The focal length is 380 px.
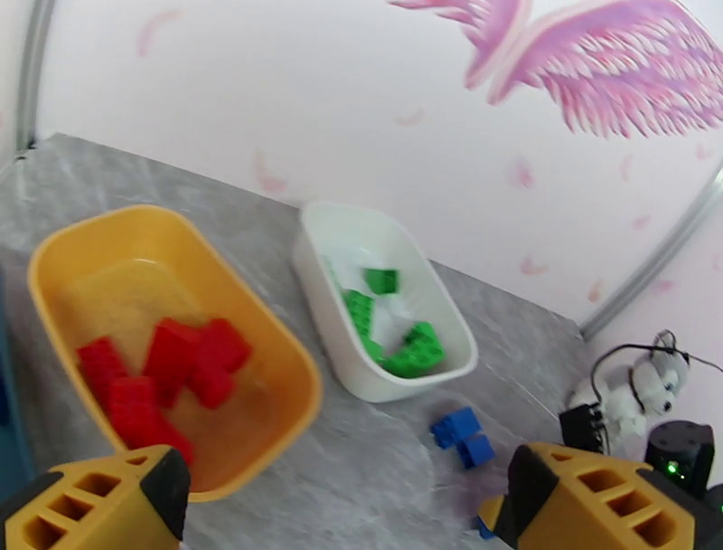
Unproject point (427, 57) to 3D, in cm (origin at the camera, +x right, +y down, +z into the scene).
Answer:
(9.2, -27.4, 39.2)

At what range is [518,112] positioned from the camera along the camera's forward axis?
442 mm

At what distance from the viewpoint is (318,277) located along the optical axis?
380 mm

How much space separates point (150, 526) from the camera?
6.5 centimetres

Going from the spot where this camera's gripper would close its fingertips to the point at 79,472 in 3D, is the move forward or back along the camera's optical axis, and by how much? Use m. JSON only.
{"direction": "back", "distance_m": 0.027}

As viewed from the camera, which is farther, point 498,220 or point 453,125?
point 498,220

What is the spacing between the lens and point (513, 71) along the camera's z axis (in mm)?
401

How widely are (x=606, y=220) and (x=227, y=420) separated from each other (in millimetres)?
683

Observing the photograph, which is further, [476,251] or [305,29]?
[476,251]

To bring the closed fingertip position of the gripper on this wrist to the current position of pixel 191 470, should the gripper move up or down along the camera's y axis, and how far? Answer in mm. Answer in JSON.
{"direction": "down", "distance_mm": 91}

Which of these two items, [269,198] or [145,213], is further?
[269,198]

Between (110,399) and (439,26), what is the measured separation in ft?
1.61

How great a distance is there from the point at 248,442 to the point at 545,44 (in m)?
0.56

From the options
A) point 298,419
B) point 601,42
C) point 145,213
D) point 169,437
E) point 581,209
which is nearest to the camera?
point 169,437

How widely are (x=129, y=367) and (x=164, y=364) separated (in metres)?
0.05

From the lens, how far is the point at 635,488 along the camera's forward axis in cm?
5.4

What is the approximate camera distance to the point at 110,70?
35.1 centimetres

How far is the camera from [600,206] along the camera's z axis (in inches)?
21.75

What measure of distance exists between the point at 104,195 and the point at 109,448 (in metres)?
0.30

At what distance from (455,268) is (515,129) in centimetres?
26.2

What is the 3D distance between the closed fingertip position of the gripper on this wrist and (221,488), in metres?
0.14

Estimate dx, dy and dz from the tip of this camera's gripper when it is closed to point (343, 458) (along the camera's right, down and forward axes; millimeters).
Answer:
(-9, 106, 222)

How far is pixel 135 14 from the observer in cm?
30.7

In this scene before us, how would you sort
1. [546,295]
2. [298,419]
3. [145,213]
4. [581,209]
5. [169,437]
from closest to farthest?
1. [169,437]
2. [298,419]
3. [145,213]
4. [581,209]
5. [546,295]

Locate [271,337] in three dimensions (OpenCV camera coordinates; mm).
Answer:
(-65, 44, 303)

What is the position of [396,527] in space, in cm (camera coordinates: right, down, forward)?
(4.0, 21.6, 28.3)

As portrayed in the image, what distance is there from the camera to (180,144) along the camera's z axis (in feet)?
1.46
